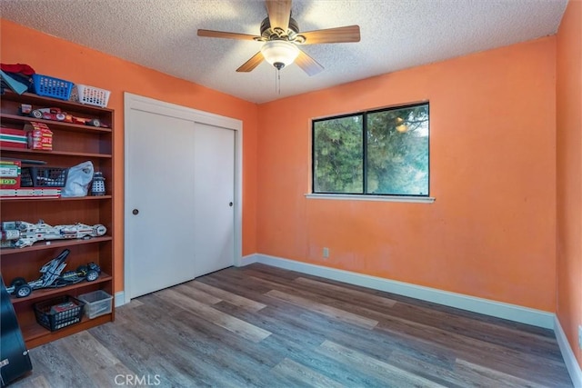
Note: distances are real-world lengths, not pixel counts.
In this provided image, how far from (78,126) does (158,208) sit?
1.15m

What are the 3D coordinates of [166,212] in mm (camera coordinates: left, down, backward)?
(1451, 213, -3209)

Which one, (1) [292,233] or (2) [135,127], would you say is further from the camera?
(1) [292,233]

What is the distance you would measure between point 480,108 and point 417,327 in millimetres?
2066

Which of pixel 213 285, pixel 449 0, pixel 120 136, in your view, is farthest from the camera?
pixel 213 285

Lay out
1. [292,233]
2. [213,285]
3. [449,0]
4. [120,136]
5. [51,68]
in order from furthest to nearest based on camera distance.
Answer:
[292,233], [213,285], [120,136], [51,68], [449,0]

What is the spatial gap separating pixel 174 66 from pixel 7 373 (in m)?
2.78

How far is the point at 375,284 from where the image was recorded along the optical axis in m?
3.20

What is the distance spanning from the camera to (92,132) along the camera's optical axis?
8.33ft

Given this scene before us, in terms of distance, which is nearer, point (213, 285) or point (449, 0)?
point (449, 0)

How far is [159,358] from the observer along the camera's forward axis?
192 centimetres

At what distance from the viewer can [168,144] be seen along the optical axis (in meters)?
3.20

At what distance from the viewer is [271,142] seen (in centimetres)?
417

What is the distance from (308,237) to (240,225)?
3.47 feet

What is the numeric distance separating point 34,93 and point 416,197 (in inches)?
136

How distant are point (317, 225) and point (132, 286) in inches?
88.6

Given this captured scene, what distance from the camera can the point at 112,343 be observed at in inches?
81.7

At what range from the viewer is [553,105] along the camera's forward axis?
2.27 meters

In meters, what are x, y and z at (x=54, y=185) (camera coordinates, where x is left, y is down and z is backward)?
(1.88, -0.06, -2.18)

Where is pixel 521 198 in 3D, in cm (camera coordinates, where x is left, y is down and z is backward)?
(-201, 4, -240)

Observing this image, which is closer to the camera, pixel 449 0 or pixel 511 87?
pixel 449 0

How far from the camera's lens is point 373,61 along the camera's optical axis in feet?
9.09

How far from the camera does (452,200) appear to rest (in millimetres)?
2721
